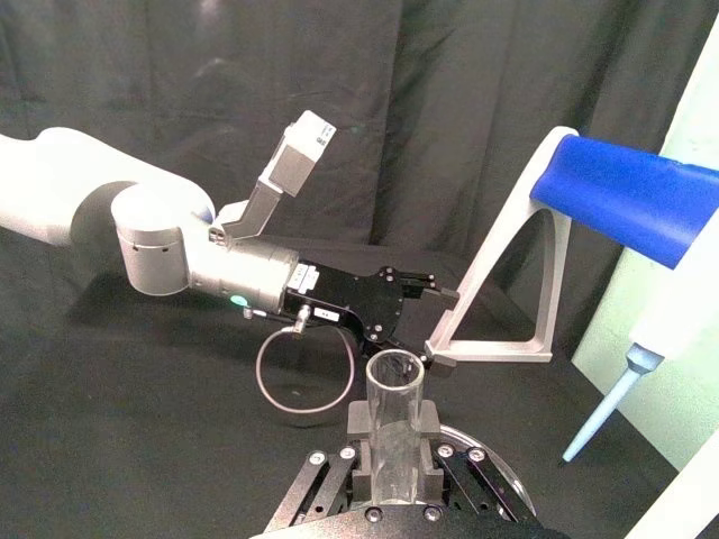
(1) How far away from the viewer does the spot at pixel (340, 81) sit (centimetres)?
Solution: The spot at pixel (340, 81) sits about 71 cm away.
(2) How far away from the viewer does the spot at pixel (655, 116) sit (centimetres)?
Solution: The spot at pixel (655, 116) sits about 77 cm away.
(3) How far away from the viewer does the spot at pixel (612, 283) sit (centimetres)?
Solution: The spot at pixel (612, 283) sits about 87 cm away.
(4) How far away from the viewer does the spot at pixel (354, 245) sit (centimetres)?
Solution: The spot at pixel (354, 245) sits about 83 cm away.
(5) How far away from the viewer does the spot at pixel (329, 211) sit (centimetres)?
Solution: The spot at pixel (329, 211) sits about 81 cm away.
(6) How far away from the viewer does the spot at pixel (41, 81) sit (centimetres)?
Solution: The spot at pixel (41, 81) sits about 69 cm away.
